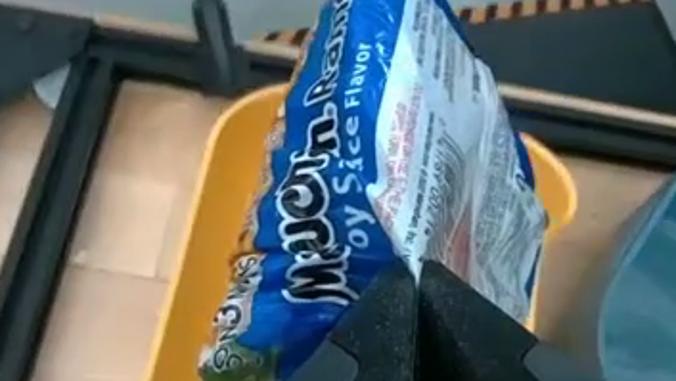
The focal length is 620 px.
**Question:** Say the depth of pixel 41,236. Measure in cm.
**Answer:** 27.0 cm

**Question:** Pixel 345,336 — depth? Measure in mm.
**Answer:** 76 mm

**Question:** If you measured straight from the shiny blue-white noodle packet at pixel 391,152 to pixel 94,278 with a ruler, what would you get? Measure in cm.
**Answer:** 20.9 cm

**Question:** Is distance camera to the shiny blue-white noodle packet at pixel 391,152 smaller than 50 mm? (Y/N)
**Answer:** N

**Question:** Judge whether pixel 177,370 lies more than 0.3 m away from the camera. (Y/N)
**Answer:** N

